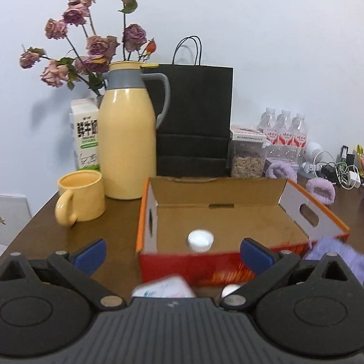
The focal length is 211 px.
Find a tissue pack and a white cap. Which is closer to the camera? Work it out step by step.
Tissue pack: pixel (164, 287), depth ≈ 20.6 cm
White cap: pixel (200, 239), depth ≈ 32.7 cm
Comparison: 20.6 < 32.7
Answer: tissue pack
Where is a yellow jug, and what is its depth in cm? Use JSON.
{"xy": [127, 135], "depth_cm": 42.5}
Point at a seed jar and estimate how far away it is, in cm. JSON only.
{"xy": [248, 158], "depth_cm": 57.8}
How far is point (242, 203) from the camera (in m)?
0.46
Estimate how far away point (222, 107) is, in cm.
53.1
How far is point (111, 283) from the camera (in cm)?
26.0
